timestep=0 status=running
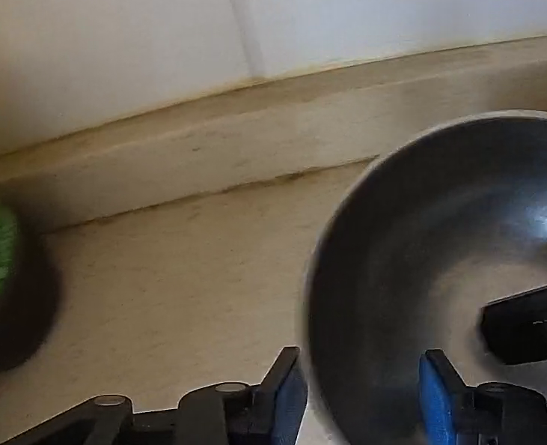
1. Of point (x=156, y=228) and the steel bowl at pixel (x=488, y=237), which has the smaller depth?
The steel bowl at pixel (x=488, y=237)
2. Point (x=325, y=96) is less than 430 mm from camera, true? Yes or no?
Yes
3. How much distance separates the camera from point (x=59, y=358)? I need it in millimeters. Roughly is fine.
222 mm
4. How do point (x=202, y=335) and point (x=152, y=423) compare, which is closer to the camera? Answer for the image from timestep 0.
Point (x=152, y=423)
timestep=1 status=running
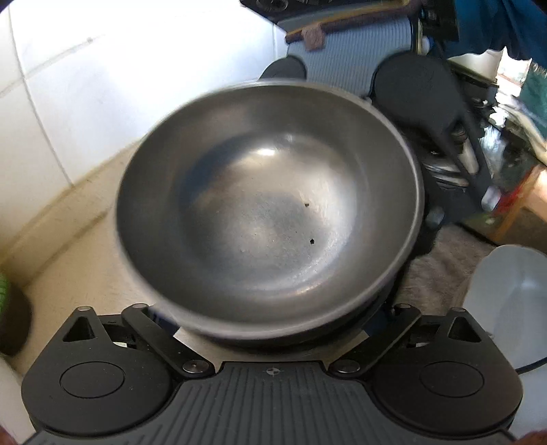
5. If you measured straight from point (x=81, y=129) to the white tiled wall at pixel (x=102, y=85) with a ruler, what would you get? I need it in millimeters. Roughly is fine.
56 mm
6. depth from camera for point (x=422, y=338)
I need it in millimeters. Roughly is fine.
75 mm
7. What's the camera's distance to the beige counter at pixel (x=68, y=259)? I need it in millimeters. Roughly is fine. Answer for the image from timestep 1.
202 mm
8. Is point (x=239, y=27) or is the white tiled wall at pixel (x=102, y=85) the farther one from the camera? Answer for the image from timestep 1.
Point (x=239, y=27)
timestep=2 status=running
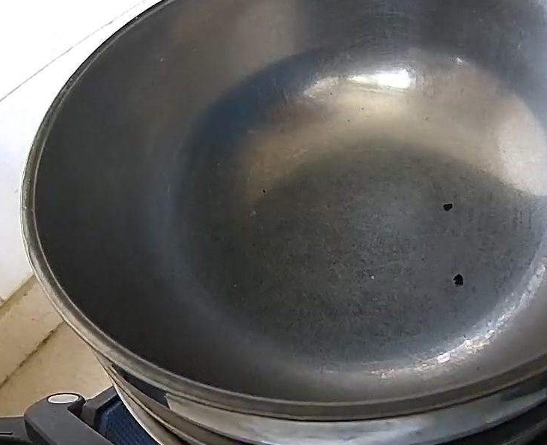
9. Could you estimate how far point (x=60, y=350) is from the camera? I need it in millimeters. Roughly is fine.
410 mm
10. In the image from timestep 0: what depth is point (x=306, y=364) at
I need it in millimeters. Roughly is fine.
134 mm
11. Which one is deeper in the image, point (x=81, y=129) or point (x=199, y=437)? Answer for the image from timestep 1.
Point (x=81, y=129)
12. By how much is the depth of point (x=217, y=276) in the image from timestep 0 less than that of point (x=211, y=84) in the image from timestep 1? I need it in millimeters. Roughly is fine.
102 mm
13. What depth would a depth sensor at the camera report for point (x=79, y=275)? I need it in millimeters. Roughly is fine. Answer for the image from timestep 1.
188 mm
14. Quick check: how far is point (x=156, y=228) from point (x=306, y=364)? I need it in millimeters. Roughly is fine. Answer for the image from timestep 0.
134 mm
